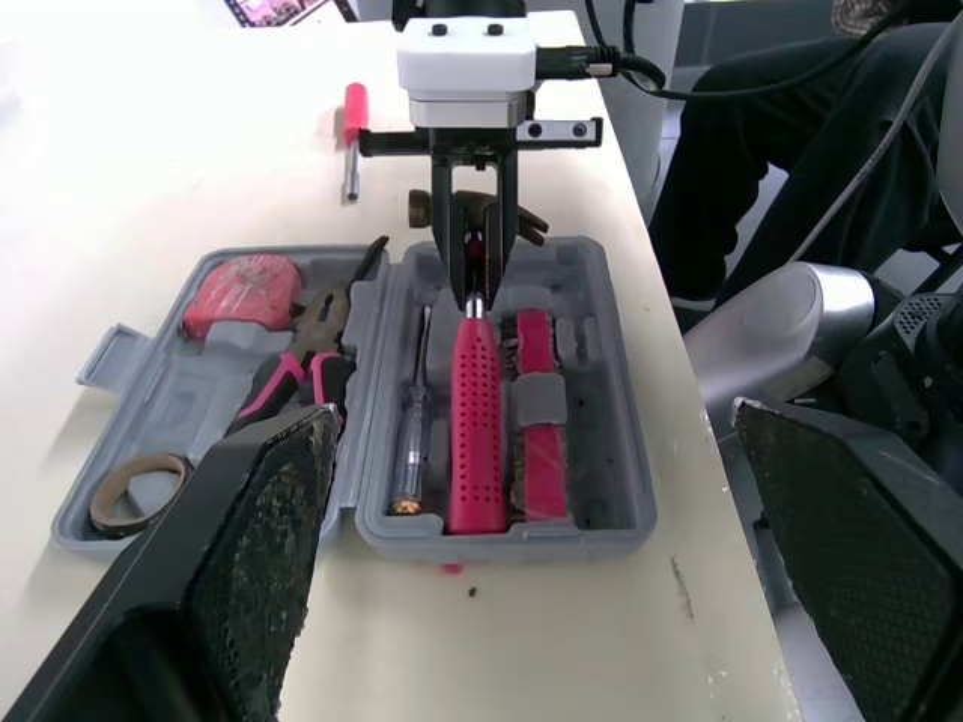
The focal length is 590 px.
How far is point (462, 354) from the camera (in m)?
0.281
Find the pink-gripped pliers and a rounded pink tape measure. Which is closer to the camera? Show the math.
Pink-gripped pliers: pixel (300, 354), depth ≈ 30.7 cm
Rounded pink tape measure: pixel (233, 294), depth ≈ 33.9 cm
Comparison: 30.7 < 33.9
Answer: pink-gripped pliers
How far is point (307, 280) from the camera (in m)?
0.355
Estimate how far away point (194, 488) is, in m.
0.066
